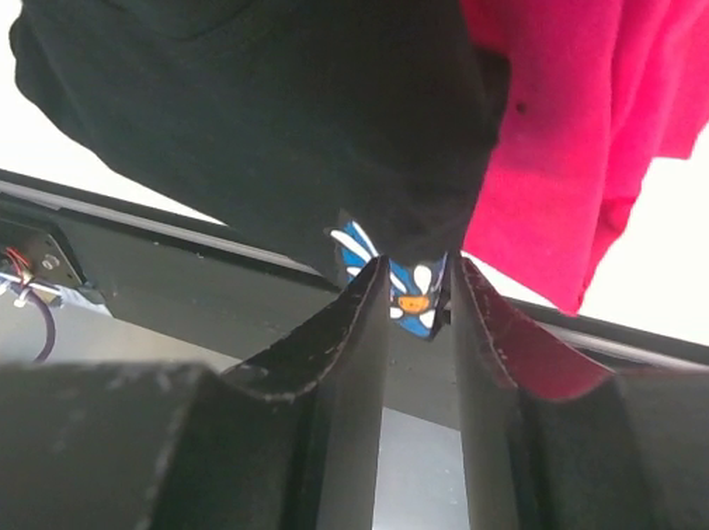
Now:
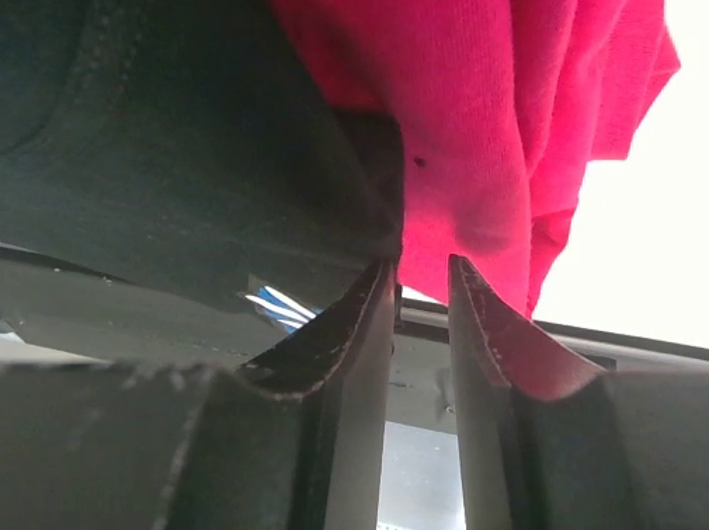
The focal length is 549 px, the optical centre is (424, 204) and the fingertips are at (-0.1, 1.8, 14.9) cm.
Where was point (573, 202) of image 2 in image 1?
[636, 190]
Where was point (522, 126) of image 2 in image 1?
[615, 82]
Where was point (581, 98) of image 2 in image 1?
[664, 74]
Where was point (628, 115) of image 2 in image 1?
[696, 113]
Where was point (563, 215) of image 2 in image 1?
[626, 201]
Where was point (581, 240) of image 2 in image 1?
[633, 233]
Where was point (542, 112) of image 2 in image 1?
[632, 74]
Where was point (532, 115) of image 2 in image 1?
[624, 74]
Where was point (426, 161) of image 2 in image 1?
[526, 107]
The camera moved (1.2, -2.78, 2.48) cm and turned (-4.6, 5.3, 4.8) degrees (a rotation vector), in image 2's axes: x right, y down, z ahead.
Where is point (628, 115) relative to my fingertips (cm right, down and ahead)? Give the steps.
Match in image 1: (696, 113)
Lens distortion: small
With the camera's turn undone = (696, 113) rotated by (4.6, -5.3, -4.8) degrees = (630, 52)
Parallax in y = 52 - 115 = -63 px
Pixels from centre = 52 - 204 = -152 px
Depth = (focal length × move down - pixels from centre × move ahead) / parallax = (549 × (-2.78) - (-152) × 2.48) / (-63) = (-1526.22 - (-376.96)) / (-63) = -1149.26 / (-63) = 18.2 cm
Right of the camera = (x - centre x) × depth / focal length = (628 - 424) × 18.2 / 549 = 6.8 cm
Down from the camera = (y - centre y) × depth / focal length = (115 - 204) × 18.2 / 549 = -3.0 cm
Offset = (right, down, depth) - fingertips = (6.8, -3.0, 18.2) - (-0.1, 1.8, 14.9) = (6.9, -4.8, 3.3) cm
Between the fingers? no
